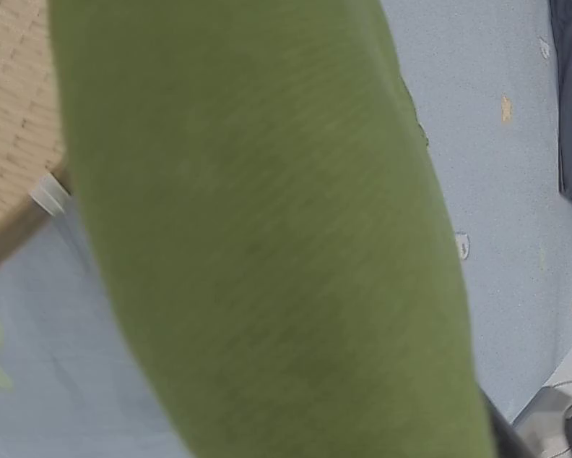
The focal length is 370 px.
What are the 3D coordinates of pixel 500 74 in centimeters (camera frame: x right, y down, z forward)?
(26.2, -18.7, 38.5)

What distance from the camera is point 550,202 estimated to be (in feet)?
1.622

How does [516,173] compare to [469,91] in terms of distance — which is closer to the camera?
[469,91]

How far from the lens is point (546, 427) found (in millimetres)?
446

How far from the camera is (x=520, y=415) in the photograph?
0.472 m

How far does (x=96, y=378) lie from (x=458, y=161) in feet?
1.093

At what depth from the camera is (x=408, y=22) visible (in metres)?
0.284

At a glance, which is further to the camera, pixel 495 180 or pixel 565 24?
pixel 565 24

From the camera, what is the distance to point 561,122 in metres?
0.514

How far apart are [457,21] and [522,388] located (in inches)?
19.69

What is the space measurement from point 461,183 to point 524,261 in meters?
0.195

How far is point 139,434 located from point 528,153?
1.697ft

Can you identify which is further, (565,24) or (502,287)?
(565,24)

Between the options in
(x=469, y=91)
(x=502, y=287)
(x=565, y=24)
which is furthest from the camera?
(x=565, y=24)

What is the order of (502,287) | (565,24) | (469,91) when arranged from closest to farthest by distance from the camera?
(469,91) → (502,287) → (565,24)

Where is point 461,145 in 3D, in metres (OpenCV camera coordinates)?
(0.173, -0.079, 0.339)

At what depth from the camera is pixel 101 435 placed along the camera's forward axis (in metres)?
0.185

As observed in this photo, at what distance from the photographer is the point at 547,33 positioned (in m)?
0.489

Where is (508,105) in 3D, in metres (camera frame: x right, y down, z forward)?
(0.278, -0.150, 0.399)

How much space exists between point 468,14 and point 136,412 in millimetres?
458

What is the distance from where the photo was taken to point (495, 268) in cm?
39.0

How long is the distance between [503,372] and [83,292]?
1.496ft

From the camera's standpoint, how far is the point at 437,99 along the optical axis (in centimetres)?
31.4
